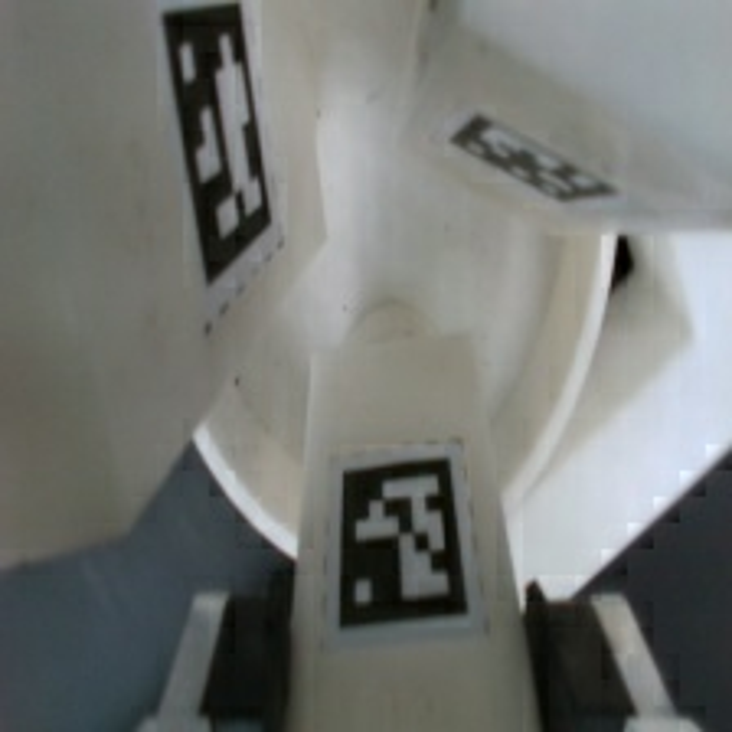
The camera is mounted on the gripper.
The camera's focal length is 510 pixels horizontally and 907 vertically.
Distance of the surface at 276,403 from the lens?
about 13.9 cm

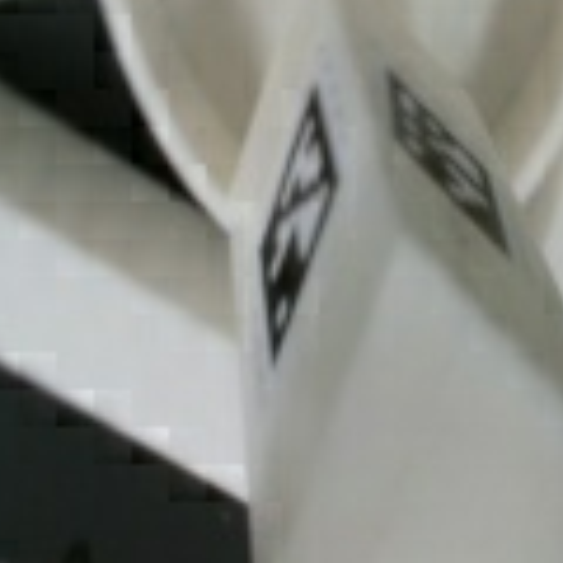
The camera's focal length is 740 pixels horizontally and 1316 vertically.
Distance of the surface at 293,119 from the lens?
about 12.4 cm

